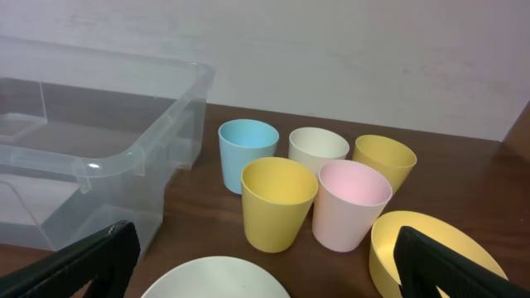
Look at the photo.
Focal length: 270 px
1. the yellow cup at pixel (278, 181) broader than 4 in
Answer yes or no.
No.
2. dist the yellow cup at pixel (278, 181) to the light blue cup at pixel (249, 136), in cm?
Just about 9.5 cm.
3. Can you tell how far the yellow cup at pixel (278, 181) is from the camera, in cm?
Approximately 29.7 cm.
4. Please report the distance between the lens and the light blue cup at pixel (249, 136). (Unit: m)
Depth: 0.367 m.
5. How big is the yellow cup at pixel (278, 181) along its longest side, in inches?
My estimate is 3.8 in.
